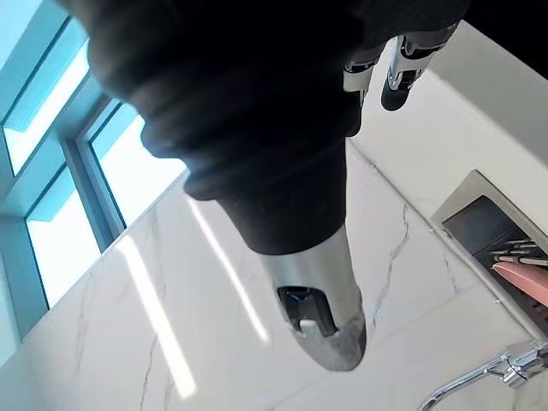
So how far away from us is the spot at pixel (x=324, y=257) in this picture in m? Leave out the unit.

0.064

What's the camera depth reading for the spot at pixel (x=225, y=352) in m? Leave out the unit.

0.694

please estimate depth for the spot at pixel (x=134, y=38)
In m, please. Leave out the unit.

0.042

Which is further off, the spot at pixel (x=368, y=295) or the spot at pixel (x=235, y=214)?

spot at pixel (x=368, y=295)

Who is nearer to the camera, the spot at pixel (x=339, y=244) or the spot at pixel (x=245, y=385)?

spot at pixel (x=339, y=244)

